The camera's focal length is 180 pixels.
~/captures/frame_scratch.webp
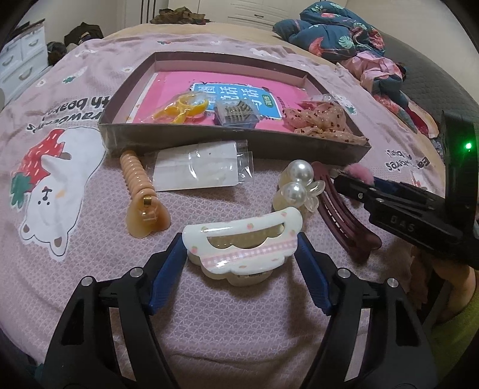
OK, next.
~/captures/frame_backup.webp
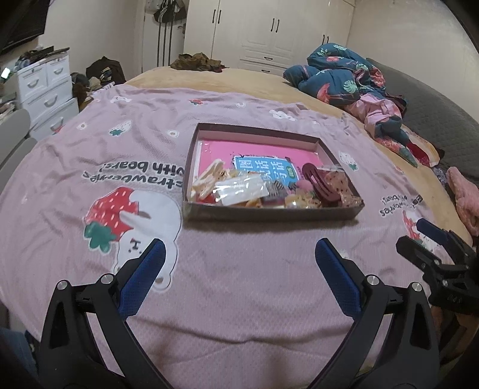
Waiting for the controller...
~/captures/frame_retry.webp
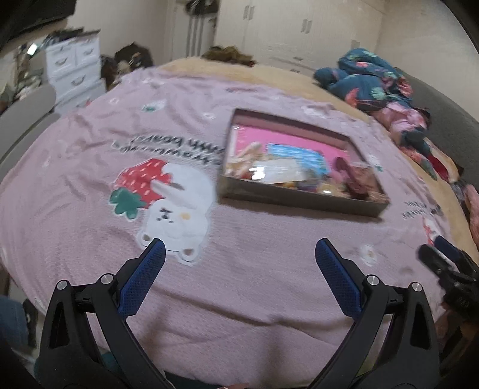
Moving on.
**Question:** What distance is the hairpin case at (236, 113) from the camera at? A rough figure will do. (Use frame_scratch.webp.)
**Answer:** Roughly 19 centimeters.

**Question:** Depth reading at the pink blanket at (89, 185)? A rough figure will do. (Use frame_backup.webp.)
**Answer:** Roughly 25 centimeters.

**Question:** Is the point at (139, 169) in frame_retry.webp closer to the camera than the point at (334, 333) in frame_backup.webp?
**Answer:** No.

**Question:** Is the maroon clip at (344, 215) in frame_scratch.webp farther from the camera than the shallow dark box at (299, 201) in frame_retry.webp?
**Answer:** No.

